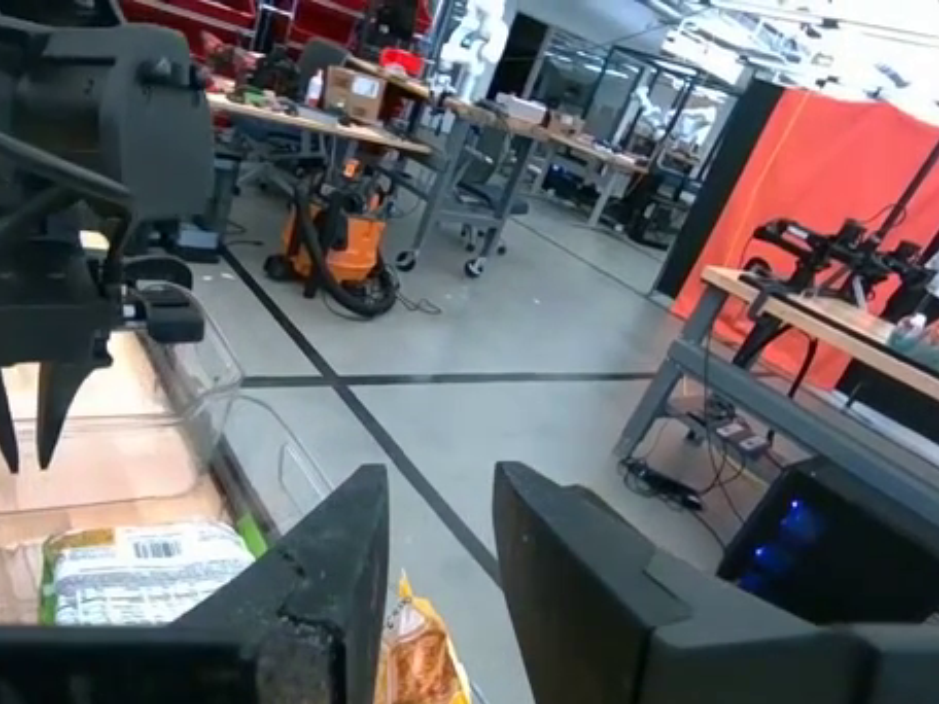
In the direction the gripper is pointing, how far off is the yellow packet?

The yellow packet is 12.8 cm ahead.

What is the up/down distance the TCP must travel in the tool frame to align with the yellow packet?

Nudge it 17.6 cm down.

